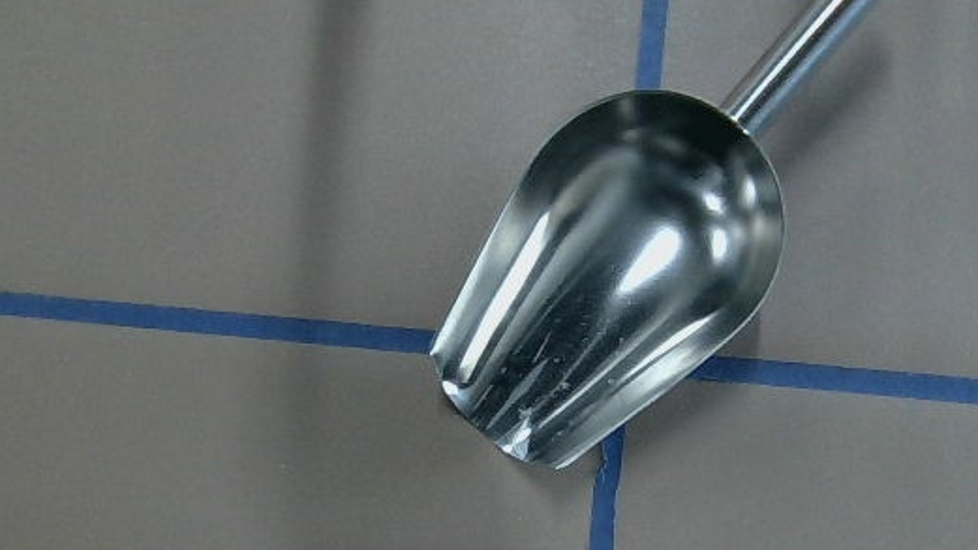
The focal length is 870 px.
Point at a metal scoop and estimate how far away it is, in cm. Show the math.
Pixel: (631, 254)
Opposite edges: (577, 119), (781, 246)
Size in pixels = √((781 - 577)² + (246 - 119)²) = 240 px
Real size ≈ 8.5 cm
Distance = focal length · real size / size in pixels = 870 · 8.5 / 240 = 30.8 cm
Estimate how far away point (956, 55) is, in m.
0.340
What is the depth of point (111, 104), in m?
0.366
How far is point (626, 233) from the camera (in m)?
0.323
